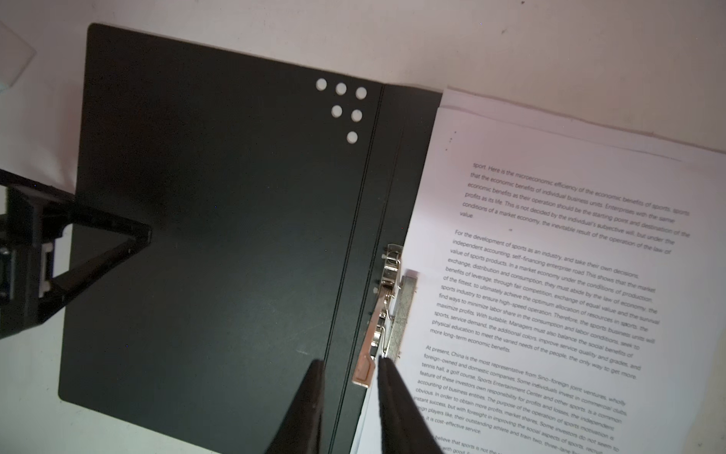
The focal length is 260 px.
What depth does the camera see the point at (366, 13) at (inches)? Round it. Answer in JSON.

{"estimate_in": 7}

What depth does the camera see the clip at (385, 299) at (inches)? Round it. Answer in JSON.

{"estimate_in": 8}

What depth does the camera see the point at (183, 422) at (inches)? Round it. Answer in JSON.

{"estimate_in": 9}

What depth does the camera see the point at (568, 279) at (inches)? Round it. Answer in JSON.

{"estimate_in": 8}

